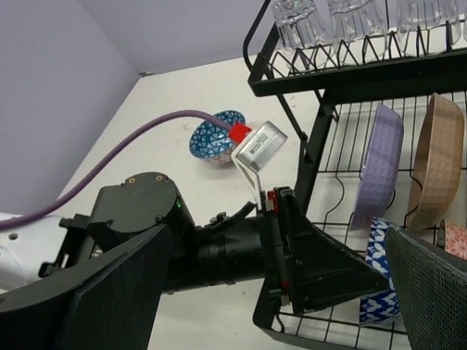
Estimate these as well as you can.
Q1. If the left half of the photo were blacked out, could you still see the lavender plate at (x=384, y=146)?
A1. Yes

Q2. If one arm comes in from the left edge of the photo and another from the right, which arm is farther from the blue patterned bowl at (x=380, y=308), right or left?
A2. Left

